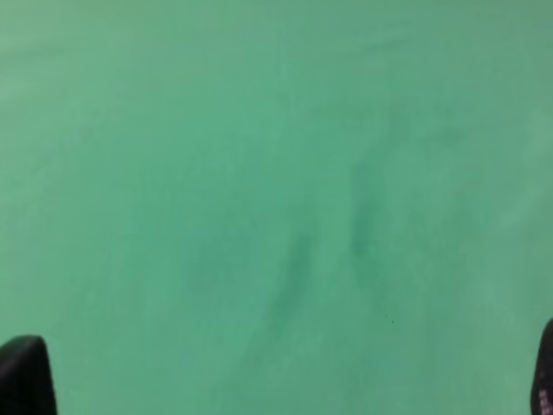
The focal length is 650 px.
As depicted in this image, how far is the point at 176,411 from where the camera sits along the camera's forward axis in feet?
1.103

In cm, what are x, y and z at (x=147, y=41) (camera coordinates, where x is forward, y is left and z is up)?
(46.5, 9.2, 11.8)

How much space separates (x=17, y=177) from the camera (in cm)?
39.9

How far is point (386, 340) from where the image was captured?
1.197 ft

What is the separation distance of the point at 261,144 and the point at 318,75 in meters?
0.073

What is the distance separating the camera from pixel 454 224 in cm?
40.8

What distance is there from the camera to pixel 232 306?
14.46 inches

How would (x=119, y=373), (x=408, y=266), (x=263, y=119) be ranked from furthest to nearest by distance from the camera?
(x=263, y=119) → (x=408, y=266) → (x=119, y=373)

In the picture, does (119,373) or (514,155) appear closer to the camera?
(119,373)

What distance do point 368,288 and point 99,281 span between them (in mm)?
153

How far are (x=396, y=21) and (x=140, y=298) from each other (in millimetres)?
283

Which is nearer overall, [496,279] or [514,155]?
[496,279]

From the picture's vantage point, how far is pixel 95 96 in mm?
436

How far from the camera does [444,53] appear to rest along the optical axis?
48.2 cm

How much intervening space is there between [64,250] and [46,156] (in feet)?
0.224

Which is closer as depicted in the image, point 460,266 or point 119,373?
point 119,373

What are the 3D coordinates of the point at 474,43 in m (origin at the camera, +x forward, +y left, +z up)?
(0.489, -0.145, 0.120)

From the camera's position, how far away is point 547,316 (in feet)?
1.250

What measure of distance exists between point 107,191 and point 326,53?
0.614 ft

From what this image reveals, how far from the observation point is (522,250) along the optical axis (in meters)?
0.402

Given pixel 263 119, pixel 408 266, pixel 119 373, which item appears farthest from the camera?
pixel 263 119

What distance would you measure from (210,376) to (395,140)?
0.647 feet

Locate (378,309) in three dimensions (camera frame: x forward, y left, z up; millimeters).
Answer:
(374, -58, -58)
